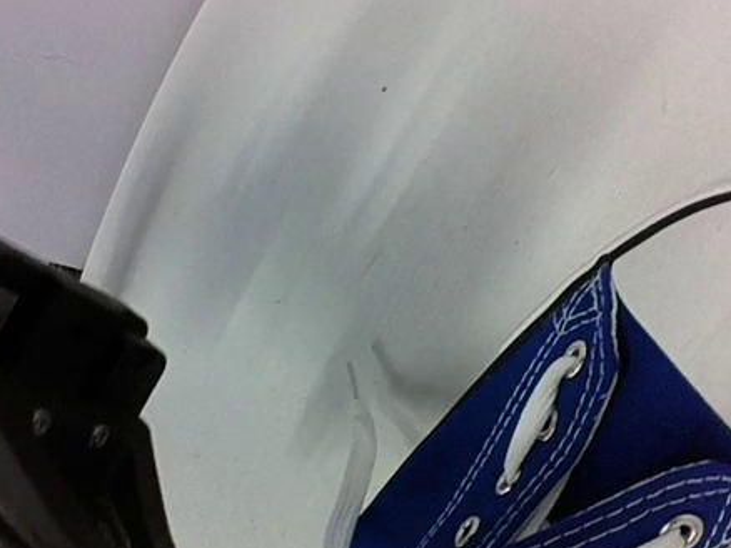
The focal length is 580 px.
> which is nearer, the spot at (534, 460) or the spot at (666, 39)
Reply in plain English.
The spot at (534, 460) is closer to the camera.
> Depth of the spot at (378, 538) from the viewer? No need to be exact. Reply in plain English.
It's about 168 millimetres away.
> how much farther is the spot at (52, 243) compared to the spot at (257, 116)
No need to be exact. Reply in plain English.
220 millimetres, approximately.
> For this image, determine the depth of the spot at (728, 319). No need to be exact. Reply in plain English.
Around 102 millimetres.
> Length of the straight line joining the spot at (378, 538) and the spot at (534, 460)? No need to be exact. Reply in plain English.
About 67 millimetres.
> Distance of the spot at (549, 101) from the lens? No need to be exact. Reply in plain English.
Looks like 198 millimetres.
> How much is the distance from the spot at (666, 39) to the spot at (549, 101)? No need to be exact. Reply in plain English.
Roughly 49 millimetres.
